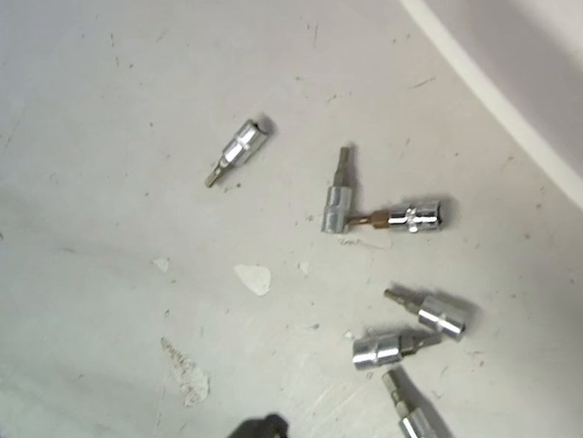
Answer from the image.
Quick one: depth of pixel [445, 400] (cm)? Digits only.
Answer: 19.2
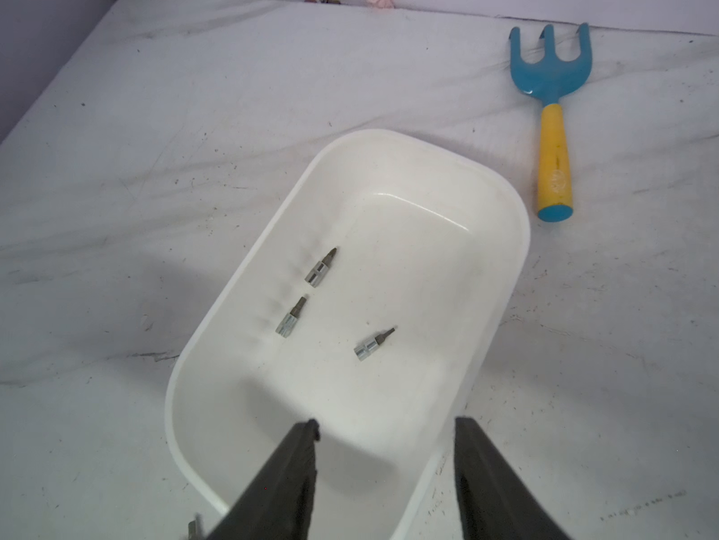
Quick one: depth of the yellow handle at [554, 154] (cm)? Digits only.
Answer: 23.8
